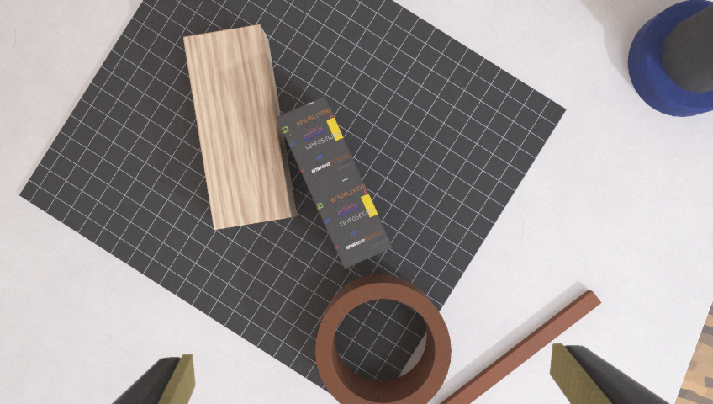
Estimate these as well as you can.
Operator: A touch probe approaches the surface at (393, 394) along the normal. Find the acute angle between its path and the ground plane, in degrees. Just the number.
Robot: 0
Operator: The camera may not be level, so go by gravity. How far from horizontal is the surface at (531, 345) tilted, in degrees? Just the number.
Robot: 1
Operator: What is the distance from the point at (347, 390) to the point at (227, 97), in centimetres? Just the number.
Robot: 23.5
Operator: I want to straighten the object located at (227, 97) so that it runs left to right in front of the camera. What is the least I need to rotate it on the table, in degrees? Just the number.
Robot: 81
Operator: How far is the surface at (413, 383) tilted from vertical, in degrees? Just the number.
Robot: 0
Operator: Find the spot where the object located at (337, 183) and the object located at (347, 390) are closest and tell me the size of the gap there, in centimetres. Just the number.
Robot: 1.8
